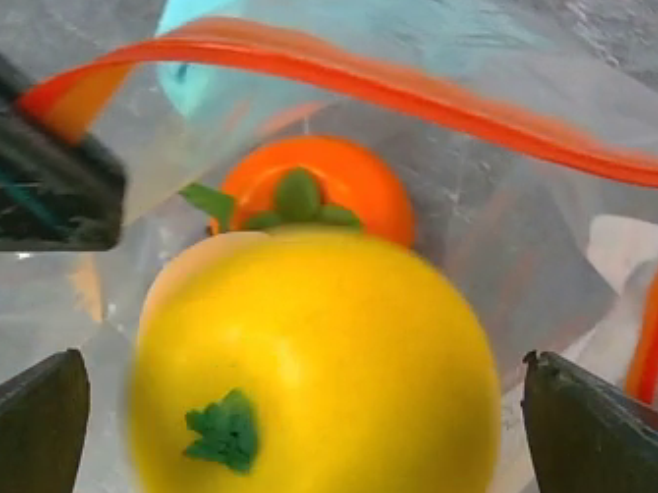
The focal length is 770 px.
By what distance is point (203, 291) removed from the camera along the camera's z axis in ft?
0.496

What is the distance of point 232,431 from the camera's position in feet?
0.459

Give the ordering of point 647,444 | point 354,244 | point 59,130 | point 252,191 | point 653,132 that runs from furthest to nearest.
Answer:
point 653,132 > point 252,191 > point 354,244 > point 59,130 > point 647,444

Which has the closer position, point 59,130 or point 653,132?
point 59,130

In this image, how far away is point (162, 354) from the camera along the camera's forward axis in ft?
0.496

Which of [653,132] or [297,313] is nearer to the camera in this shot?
[297,313]

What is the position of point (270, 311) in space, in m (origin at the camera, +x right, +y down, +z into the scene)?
(-0.011, 0.012, 0.144)

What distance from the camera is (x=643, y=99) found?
346 mm

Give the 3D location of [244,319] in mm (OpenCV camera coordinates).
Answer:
(-16, 14, 144)

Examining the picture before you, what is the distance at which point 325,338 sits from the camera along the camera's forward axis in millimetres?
140

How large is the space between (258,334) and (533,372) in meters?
0.052

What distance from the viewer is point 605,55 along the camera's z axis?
0.355m

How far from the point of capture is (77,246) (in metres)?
0.136

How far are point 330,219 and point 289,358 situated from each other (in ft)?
0.545

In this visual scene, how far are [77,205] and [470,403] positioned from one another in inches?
3.27

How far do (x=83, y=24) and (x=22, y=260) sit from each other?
0.141m

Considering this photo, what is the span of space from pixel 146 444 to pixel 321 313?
4.5 cm

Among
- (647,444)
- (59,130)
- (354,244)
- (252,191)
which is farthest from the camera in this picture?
(252,191)

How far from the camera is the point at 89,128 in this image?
13.4 centimetres

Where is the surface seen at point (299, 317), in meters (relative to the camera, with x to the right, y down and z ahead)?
(-0.006, 0.013, 0.142)

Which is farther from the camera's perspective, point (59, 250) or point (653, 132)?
point (653, 132)

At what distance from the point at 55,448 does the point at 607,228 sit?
26.9 cm

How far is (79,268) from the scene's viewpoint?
406 mm
